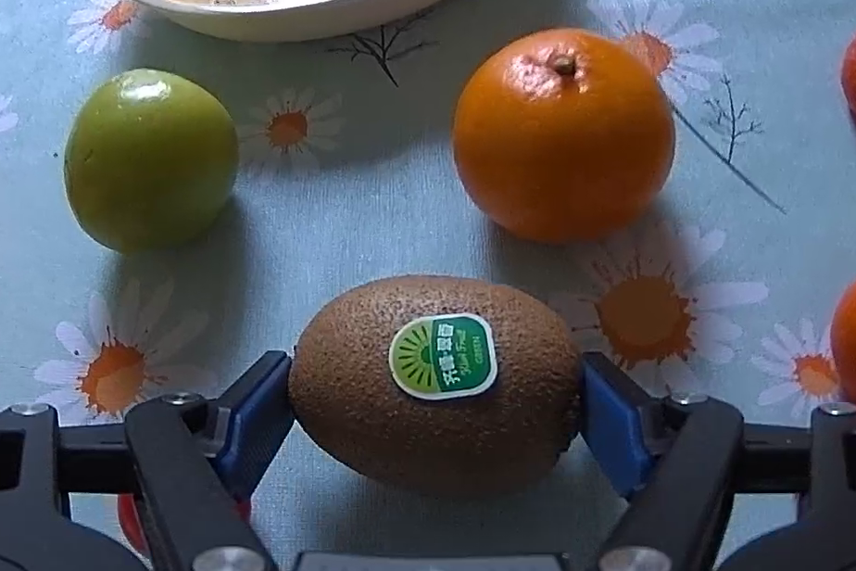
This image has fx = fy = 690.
[request] I'm wondering whether the kiwi near (494,440) is less wide than 10 cm. (yes/no)
[reply] Yes.
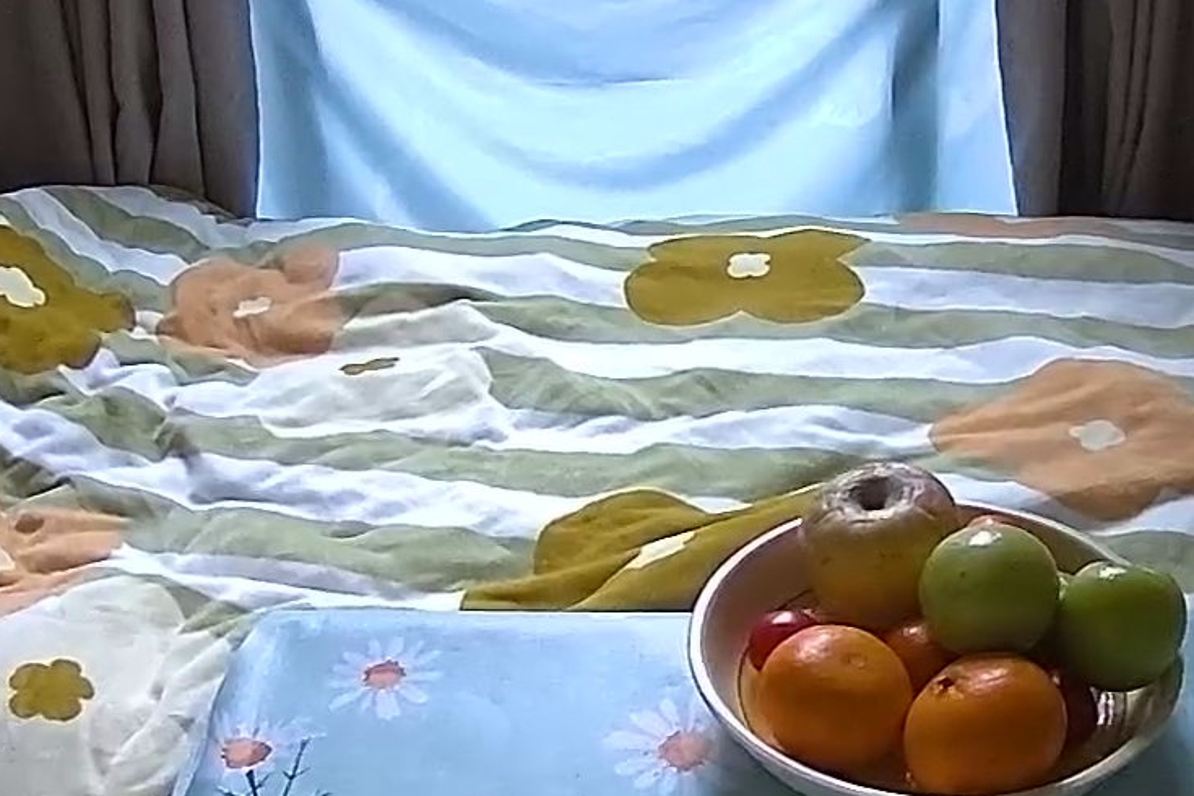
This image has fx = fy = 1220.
[request] I'm wondering whether the green apple near (983,592) is less wide than 9.1 cm. (yes/no)
[reply] Yes.
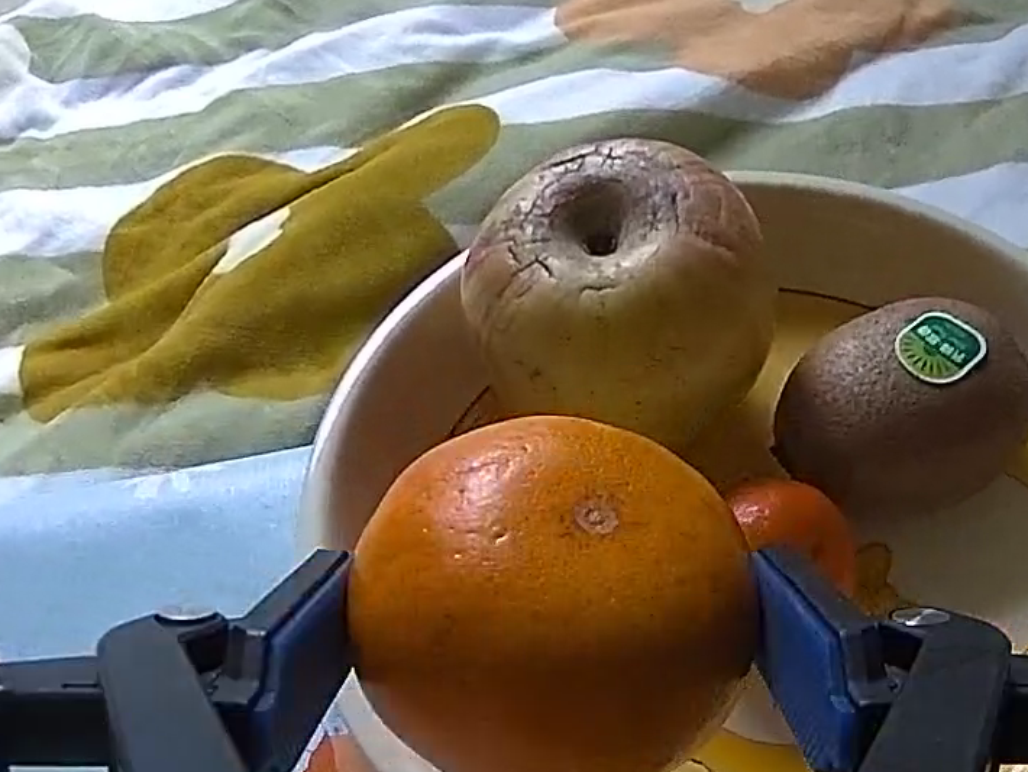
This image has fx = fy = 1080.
[request] I'm wondering whether the large round orange near (552,600) is less wide than 4 cm. (yes/no)
[reply] No.
